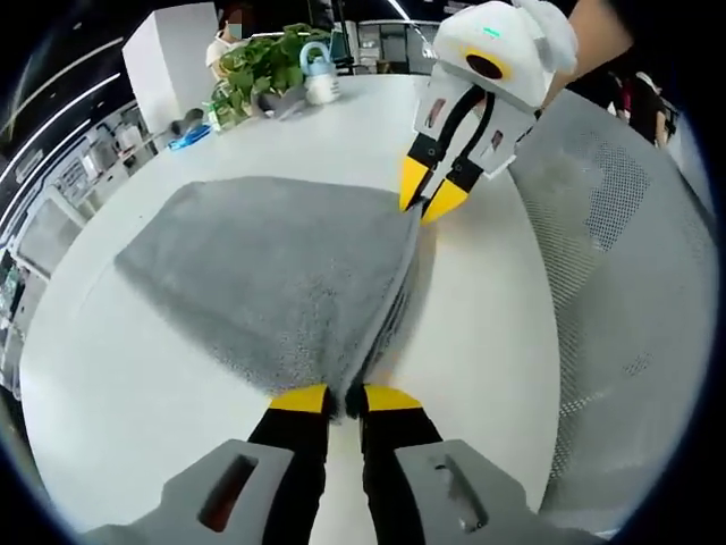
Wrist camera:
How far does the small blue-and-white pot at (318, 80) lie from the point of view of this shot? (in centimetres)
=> 49.6 cm
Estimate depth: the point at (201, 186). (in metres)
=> 0.271 m
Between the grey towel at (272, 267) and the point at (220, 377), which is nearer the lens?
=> The point at (220, 377)
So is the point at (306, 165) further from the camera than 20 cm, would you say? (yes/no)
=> Yes
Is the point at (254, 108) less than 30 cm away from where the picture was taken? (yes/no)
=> No
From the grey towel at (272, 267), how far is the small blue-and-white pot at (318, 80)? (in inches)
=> 24.7 in
